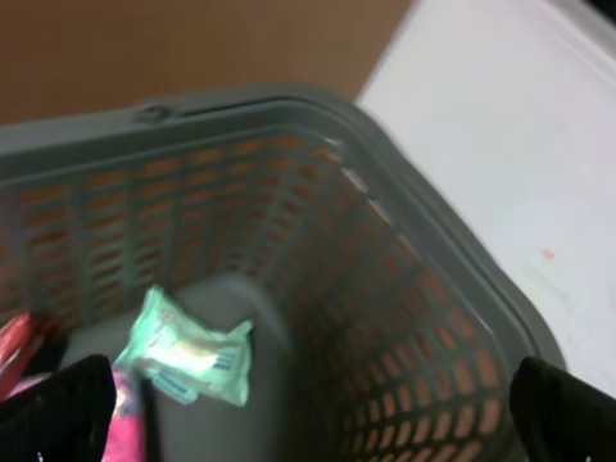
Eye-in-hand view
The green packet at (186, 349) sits 33 cm from the gripper's fingertips.
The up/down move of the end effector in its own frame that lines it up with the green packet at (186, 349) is 20 cm down.
